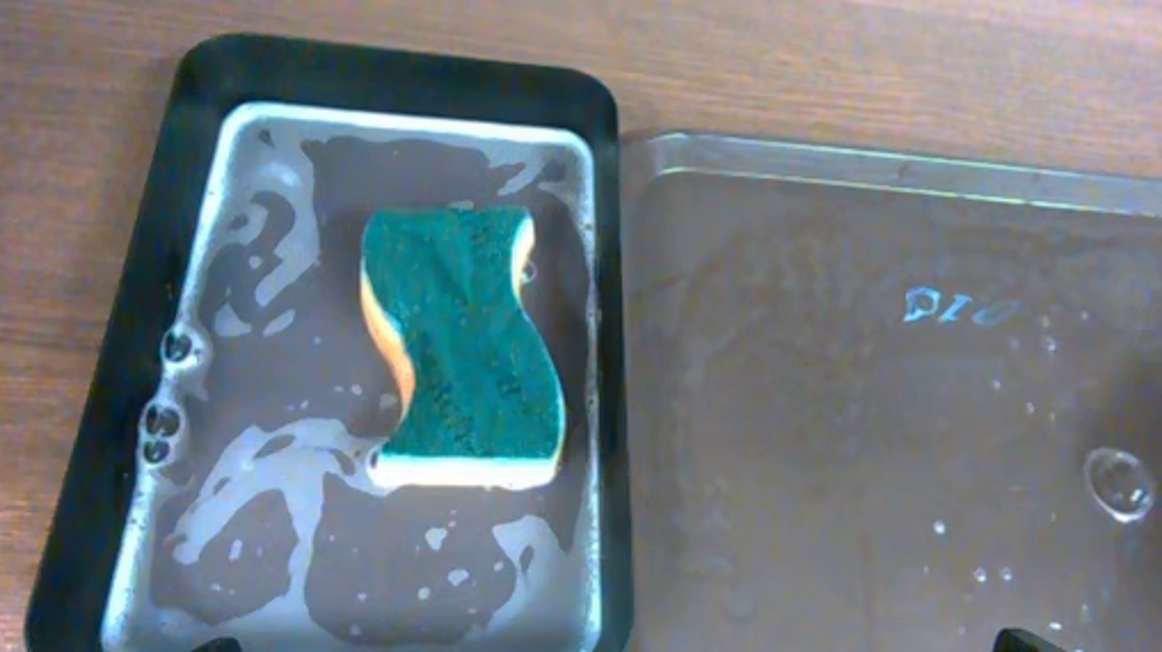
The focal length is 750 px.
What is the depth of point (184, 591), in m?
0.264
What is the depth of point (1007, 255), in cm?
39.6
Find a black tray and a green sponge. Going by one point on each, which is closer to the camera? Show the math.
Black tray: pixel (108, 458), depth ~ 26.3 cm
Green sponge: pixel (463, 344), depth ~ 29.2 cm
Comparison: 26.3 < 29.2
Closer to the camera: black tray
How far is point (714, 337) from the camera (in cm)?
34.5
